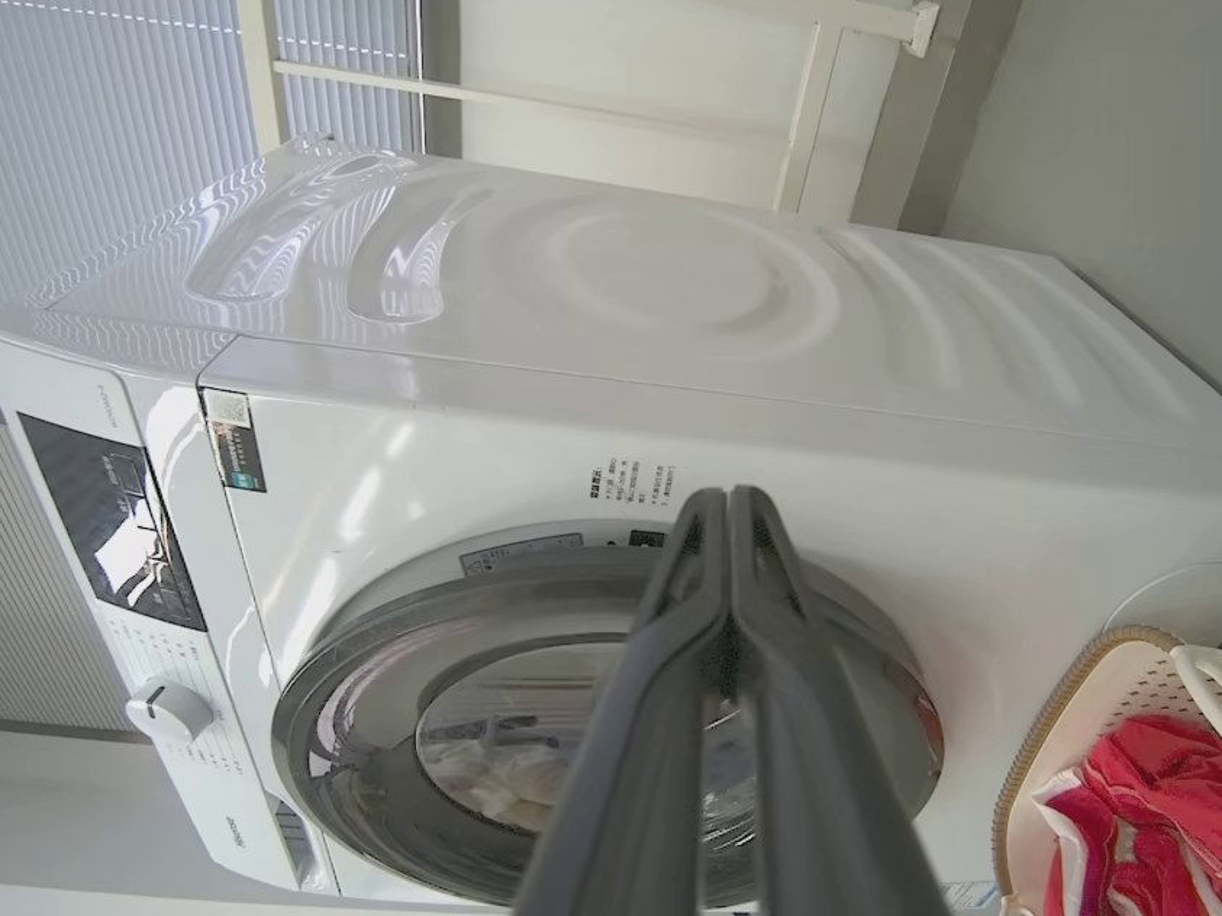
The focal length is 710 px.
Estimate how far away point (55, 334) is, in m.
0.390
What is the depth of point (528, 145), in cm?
137.9
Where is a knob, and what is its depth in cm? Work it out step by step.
Position in the image: (168, 710)
Opposite edges: (142, 685), (193, 736)
Size in pixels = sqrt((193 - 142)^2 + (736 - 685)^2) = 72 px
Real size ≈ 5.5 cm
Depth = focal length * real size / size in pixels = 710 * 5.5 / 72 = 54.2 cm
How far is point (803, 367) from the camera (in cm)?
50.1
